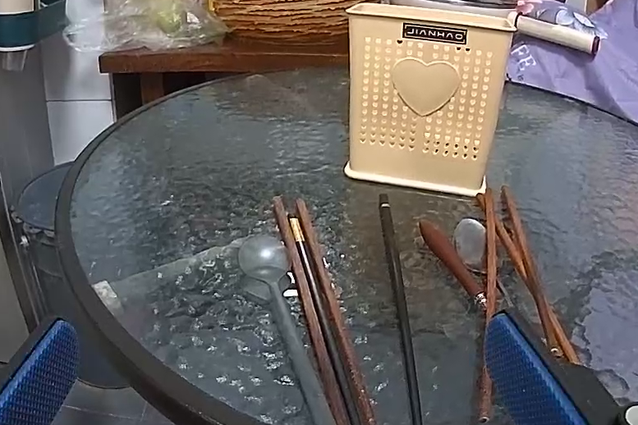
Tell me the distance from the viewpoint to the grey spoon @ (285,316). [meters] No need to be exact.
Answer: About 0.30m.
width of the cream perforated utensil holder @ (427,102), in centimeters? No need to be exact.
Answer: About 13cm.
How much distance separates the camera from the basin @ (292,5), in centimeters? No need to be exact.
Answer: About 95cm.
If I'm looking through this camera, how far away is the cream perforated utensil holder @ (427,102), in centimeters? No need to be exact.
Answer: About 42cm.
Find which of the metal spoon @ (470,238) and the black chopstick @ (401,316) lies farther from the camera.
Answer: The metal spoon.
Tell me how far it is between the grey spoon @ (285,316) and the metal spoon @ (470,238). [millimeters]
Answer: About 154mm.
